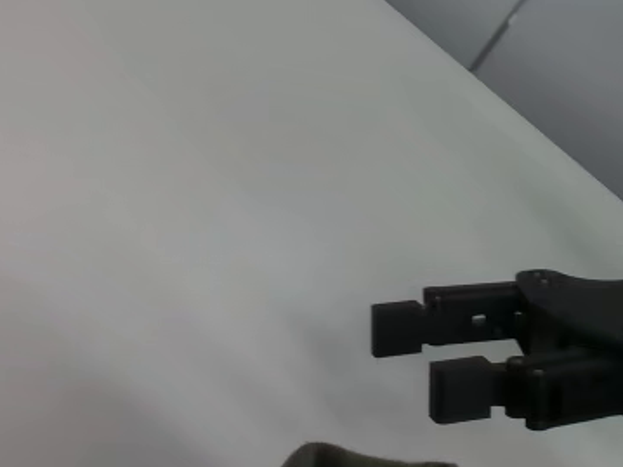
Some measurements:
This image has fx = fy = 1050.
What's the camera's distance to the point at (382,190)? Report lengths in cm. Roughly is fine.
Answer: 57cm from the camera.
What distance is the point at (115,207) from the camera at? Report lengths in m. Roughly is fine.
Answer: About 0.46m.
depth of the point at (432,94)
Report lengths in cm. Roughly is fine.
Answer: I'd say 67cm.
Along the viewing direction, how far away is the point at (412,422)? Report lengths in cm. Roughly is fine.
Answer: Depth: 46cm.
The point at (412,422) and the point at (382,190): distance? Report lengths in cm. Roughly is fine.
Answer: They're about 15cm apart.
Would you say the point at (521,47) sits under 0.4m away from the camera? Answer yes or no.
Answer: No
